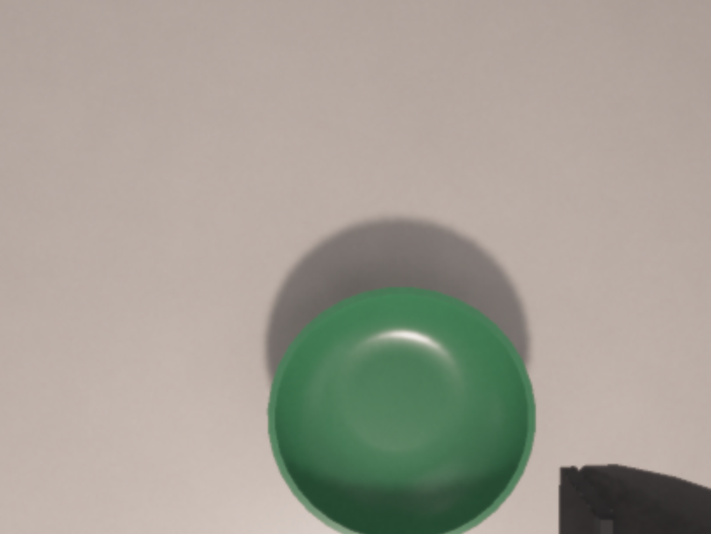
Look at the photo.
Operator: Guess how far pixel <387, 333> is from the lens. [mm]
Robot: 374 millimeters
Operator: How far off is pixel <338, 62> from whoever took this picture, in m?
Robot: 0.364 meters
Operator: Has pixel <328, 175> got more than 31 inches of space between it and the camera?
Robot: no
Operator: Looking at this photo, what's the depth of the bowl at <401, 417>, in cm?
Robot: 37.9 centimeters
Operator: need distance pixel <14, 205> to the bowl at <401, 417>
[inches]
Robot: 7.3 inches
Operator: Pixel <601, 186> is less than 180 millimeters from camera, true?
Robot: no
